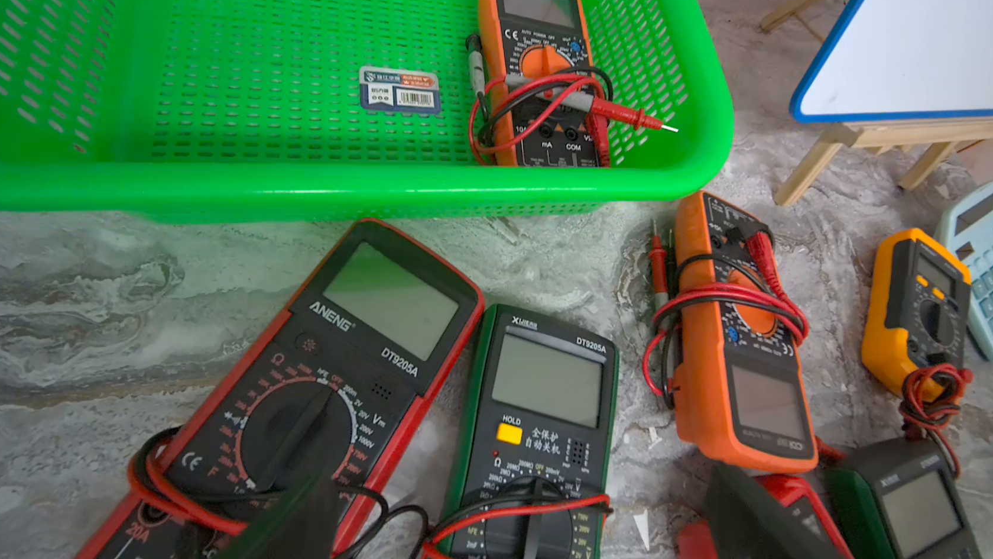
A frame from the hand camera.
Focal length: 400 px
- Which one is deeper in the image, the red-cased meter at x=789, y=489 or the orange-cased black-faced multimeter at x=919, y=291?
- the orange-cased black-faced multimeter
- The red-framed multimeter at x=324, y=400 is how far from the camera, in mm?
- 180 millimeters
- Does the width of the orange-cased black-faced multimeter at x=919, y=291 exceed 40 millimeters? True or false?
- true
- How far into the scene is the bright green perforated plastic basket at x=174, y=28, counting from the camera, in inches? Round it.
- 10 inches
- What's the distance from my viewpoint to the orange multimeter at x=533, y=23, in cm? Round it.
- 28 centimeters
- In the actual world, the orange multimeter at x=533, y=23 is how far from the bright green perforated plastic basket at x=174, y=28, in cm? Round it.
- 23 centimeters
